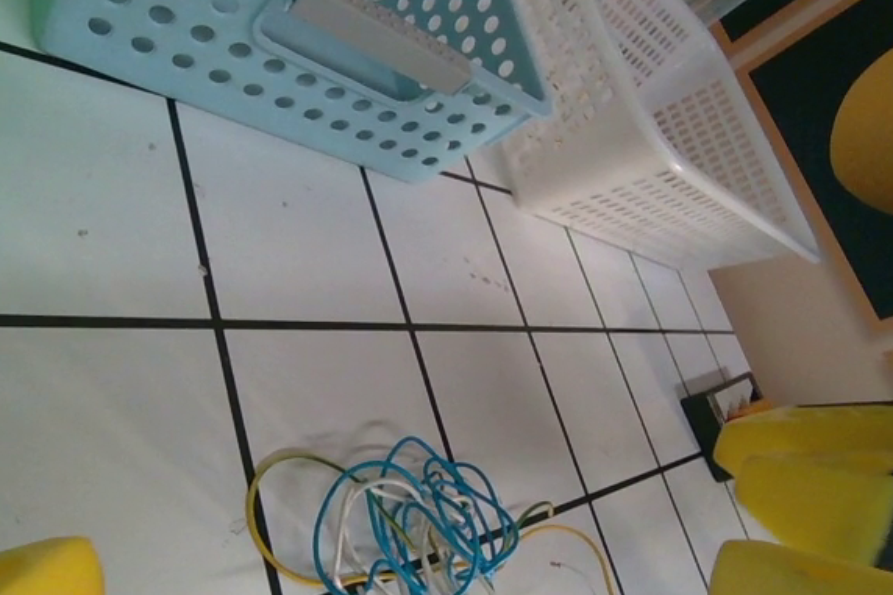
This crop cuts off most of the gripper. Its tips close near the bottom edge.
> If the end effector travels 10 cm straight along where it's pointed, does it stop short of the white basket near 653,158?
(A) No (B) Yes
(B)
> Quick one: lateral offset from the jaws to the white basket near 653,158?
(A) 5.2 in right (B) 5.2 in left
(A)
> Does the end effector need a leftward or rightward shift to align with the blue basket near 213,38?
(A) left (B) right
(A)
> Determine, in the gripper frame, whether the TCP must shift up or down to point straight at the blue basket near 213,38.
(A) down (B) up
(B)
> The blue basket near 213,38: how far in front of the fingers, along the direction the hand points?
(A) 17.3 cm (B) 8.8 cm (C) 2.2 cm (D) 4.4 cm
(A)
